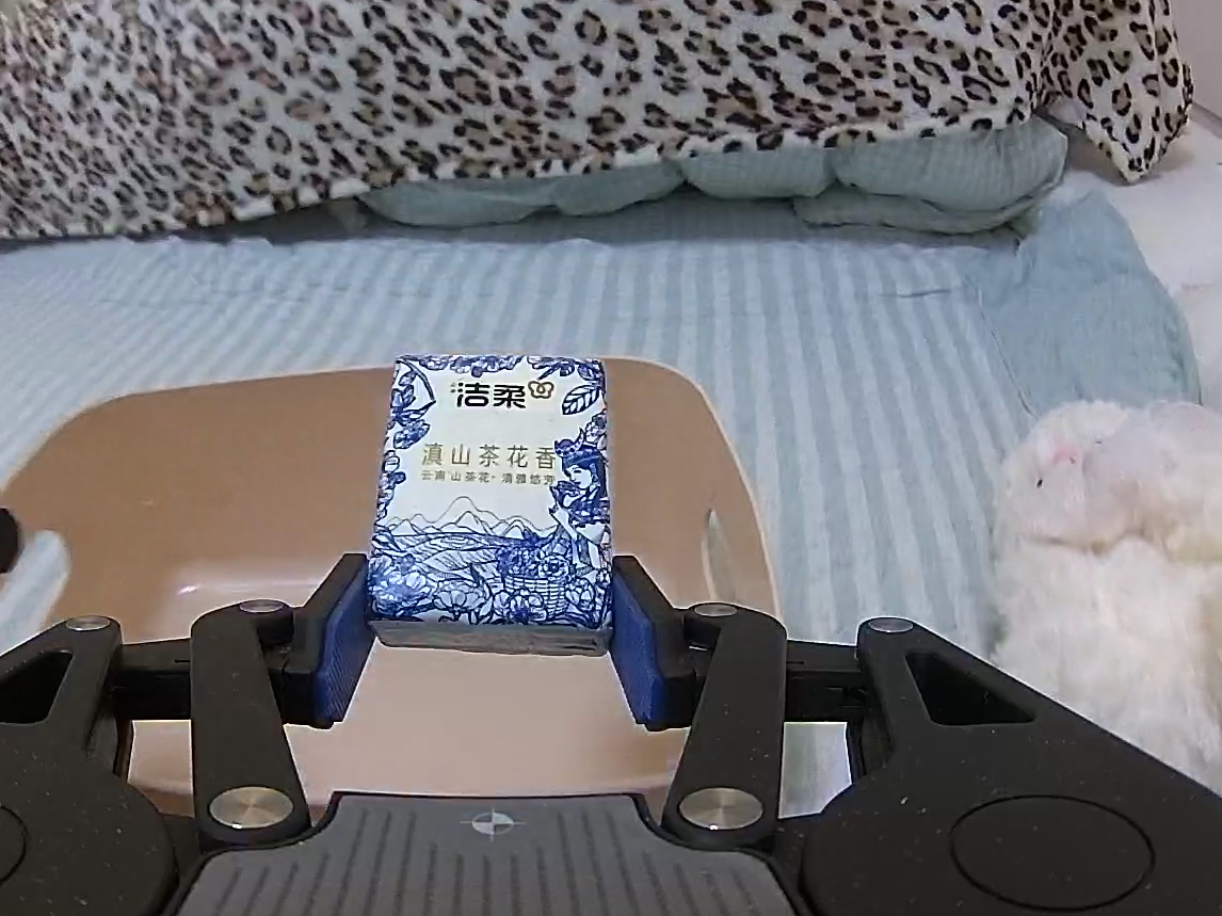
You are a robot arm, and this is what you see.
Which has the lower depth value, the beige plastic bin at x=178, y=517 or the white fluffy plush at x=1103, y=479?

The white fluffy plush

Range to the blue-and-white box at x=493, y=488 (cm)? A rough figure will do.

Approximately 13 cm

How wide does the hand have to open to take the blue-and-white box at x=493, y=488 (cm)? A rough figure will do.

Approximately 4 cm

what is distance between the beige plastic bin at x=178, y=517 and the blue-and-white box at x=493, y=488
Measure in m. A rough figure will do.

Approximately 0.30 m

